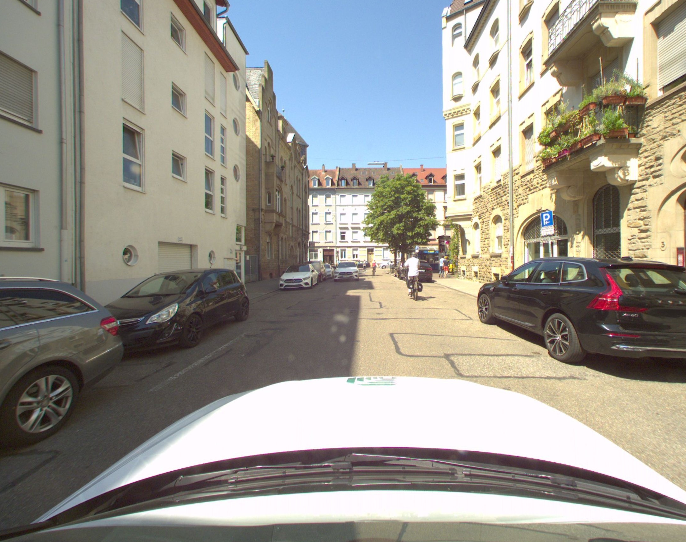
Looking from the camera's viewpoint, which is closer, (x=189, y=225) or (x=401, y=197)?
(x=189, y=225)

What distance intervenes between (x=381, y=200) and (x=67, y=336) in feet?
102

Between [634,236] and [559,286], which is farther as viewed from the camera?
[634,236]

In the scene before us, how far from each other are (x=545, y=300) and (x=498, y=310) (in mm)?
1710

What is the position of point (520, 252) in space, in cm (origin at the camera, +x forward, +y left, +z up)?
(1381, -840, 85)

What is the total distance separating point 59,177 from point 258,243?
15.3 meters

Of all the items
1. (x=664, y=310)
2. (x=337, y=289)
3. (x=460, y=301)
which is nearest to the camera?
(x=664, y=310)

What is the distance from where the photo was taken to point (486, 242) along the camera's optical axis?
1769 centimetres

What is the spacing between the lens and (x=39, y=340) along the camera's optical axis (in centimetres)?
308

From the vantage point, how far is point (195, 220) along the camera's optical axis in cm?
1462

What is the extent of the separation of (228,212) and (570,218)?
1647 cm

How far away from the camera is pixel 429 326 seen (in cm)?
681

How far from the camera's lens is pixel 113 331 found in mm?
3922

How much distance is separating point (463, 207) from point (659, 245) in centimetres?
1387

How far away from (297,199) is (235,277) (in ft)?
94.9

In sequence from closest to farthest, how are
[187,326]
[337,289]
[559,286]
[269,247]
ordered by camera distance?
[559,286]
[187,326]
[337,289]
[269,247]

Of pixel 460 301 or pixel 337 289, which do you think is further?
pixel 337 289

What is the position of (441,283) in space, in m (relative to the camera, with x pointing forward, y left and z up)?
(19.54, -6.43, -0.79)

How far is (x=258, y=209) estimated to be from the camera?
23458 millimetres

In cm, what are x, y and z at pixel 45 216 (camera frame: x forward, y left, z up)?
(808, 717, 132)

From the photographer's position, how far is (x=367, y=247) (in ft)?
198

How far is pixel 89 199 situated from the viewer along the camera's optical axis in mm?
9285

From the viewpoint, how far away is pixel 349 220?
60.5m
